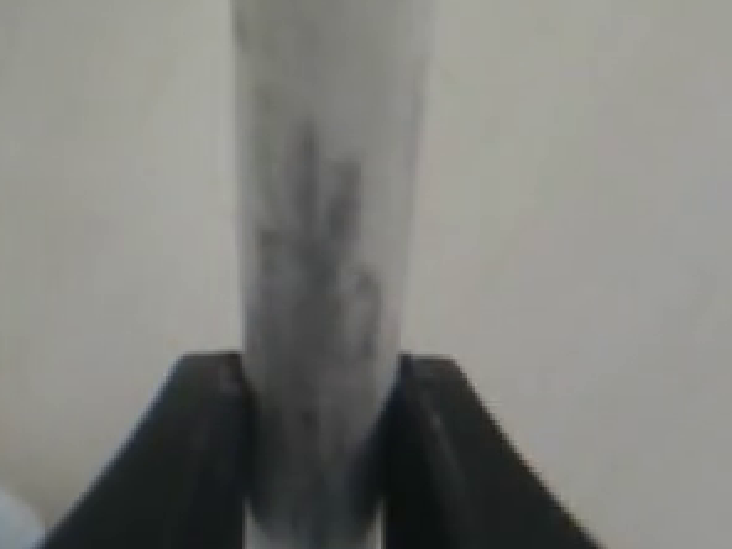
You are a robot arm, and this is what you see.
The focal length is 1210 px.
Roughly how far is the point at [718, 251] from the point at [238, 404] in the actual scene?
Answer: roughly 9.9 centimeters
The point at [238, 404] and the point at [211, 82]: which of them is farther from the lens?
Answer: the point at [211, 82]
Which is nearer in depth, the point at [649, 75] or the point at [16, 468]?
Answer: the point at [649, 75]
